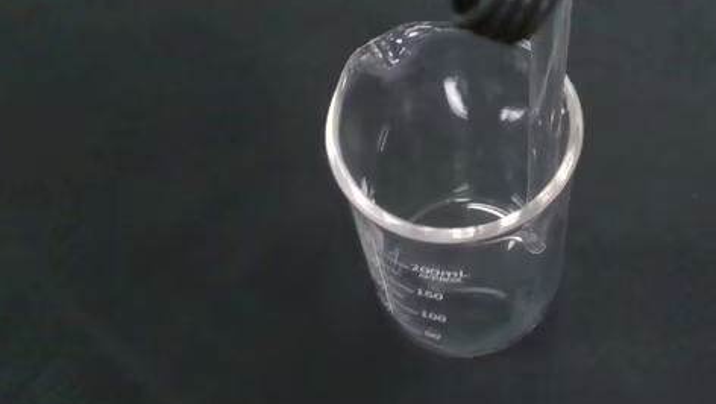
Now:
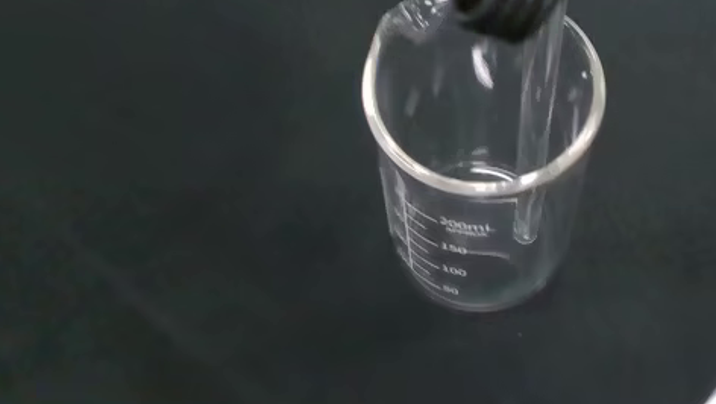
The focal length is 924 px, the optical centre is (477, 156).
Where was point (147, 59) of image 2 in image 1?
[124, 100]
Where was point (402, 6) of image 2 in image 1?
[373, 44]
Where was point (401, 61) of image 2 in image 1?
[368, 102]
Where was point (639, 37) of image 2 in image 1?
[631, 62]
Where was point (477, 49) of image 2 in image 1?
[449, 81]
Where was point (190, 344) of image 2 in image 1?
[164, 397]
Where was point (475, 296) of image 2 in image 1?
[459, 341]
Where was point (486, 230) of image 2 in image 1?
[460, 276]
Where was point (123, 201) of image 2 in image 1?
[97, 248]
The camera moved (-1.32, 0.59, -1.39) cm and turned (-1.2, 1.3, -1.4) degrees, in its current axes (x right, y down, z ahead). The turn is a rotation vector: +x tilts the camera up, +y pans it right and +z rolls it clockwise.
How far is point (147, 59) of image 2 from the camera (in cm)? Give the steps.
Same point in image 1: (124, 100)
Lens distortion: small
Without the rotation = (124, 100) rotated by (1.2, -1.3, 1.4) degrees = (101, 71)
Disparity in x = 101 - 147 = -46 px
Pixels from centre = 101 - 477 = -376 px
Depth = (focal length * move right - pixels from centre * move ahead) / disparity = (924 * (-1.32) - (-376) * (-1.39)) / (-46) = (-1219.68 - 522.64) / (-46) = -1742.32 / (-46) = 37.9 cm
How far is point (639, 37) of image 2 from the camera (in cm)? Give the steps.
Same point in image 1: (631, 62)
Lens distortion: small
Without the rotation = (631, 62) rotated by (1.2, -1.3, 1.4) degrees = (612, 46)
Disparity in x = 612 - 639 = -27 px
Pixels from centre = 612 - 477 = 135 px
Depth = (focal length * move right - pixels from centre * move ahead) / disparity = (924 * (-1.32) - 135 * (-1.39)) / (-27) = (-1219.68 - (-187.65)) / (-27) = -1032.03 / (-27) = 38.2 cm
